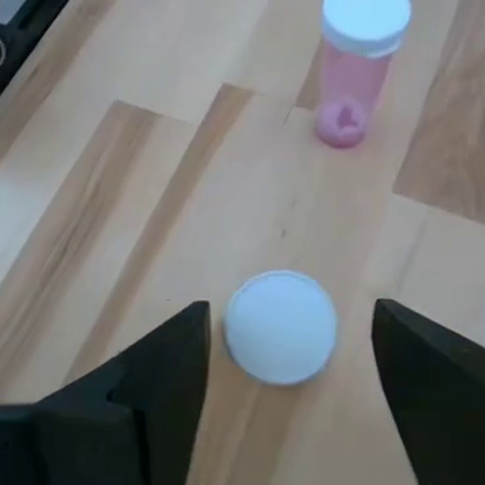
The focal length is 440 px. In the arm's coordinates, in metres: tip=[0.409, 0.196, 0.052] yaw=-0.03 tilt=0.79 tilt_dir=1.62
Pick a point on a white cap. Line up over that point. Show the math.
White cap: at (364, 24)
Spot straight below the gripper: (295, 317)
Gap right in the image ≈ 0.023 m
Gap up in the image ≈ 0.085 m
Image right, in the arm's axes = (cos(yaw), sin(yaw)) = (cos(-0.03), sin(-0.03)) = (1.000, -0.030)
Image up, in the arm's axes = (-sin(yaw), cos(yaw)) = (0.030, 1.000)
Move = gap right × image right + gap up × image up = 0.023 × (1.000, -0.030) + 0.085 × (0.030, 1.000) = (0.026, 0.084) m
Target = tip + move = (0.409, 0.196) + (0.026, 0.084) = (0.435, 0.280) m
Length of the move = √(0.026² + 0.084²) = 0.088 m
Lined up before the move (within 0.02 m)? 0.088 ≥ 0.02, so no
